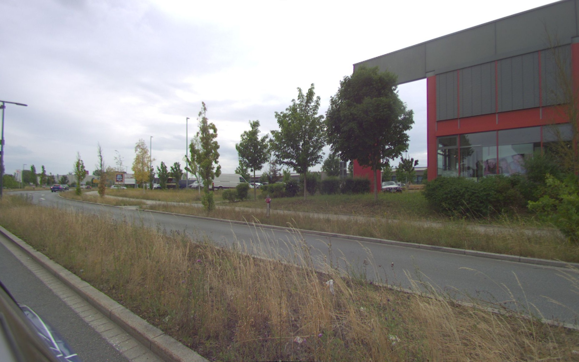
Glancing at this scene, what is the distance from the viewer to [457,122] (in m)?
21.2

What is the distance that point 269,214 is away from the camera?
12650mm

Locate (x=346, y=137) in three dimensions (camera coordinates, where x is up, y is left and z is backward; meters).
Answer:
(2.34, -3.44, -16.90)

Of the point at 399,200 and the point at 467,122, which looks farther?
the point at 467,122

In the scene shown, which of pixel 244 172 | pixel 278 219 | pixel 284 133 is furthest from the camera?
pixel 244 172

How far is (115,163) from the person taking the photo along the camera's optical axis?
4842 cm

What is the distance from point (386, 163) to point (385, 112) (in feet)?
11.0

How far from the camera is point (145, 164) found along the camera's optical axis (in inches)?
1535

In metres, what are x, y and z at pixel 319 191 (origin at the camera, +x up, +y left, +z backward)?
(-0.97, -3.04, -26.61)

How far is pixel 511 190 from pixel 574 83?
6462 millimetres

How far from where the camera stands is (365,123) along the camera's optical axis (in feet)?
50.5

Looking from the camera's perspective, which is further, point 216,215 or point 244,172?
point 244,172

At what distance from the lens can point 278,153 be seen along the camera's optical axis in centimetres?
2072

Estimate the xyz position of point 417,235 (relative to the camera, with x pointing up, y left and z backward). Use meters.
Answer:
(-1.57, -3.83, -8.70)

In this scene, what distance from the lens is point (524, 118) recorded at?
61.6 ft

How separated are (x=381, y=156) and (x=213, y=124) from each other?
9.74 meters

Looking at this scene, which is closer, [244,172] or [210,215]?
[210,215]

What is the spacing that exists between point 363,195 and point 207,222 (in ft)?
41.6

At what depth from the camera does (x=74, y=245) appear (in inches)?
243

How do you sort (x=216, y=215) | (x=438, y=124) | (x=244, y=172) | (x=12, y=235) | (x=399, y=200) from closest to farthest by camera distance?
(x=12, y=235) → (x=216, y=215) → (x=399, y=200) → (x=438, y=124) → (x=244, y=172)

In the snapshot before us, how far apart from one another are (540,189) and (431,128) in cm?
1031

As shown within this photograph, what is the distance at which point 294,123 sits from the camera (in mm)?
20432

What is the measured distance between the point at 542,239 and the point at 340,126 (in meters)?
11.0
